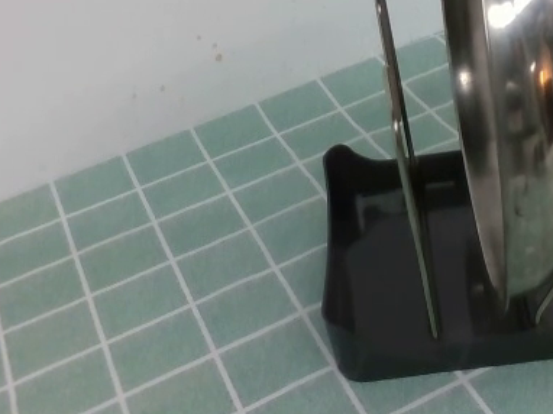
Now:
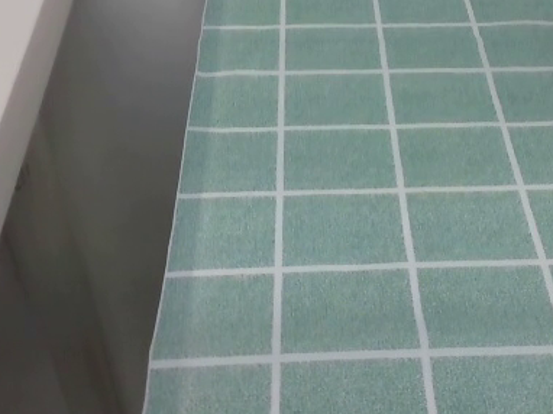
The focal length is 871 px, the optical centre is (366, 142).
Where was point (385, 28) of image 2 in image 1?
[111, 344]
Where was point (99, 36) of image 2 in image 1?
out of view
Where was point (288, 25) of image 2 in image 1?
[16, 381]
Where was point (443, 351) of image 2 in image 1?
out of view
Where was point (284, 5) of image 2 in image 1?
[6, 357]
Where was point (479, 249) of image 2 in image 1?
out of view
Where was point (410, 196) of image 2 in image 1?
out of view
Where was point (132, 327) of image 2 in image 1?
out of view
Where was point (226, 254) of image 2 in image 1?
out of view
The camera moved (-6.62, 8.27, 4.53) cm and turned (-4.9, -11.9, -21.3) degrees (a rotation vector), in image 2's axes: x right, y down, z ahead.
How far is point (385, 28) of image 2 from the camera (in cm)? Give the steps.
Same point in image 1: (111, 344)
Lens distortion: small
Without the rotation = (111, 344) rotated by (4.9, 11.9, 21.3) degrees = (258, 193)
Shift in y = 193 − 28 = 165 px
Pixels from centre = 193 − 142 = 51 px
Depth = (focal length × move down − pixels from centre × move ahead) / shift = (871 × 8.27 − 51 × 4.53) / 165 = (7203.17 − 231.03) / 165 = 6972.14 / 165 = 42.3 cm
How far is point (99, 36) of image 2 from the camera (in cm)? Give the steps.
Same point in image 1: out of view, so can't triangulate
Depth ≈ 58.5 cm
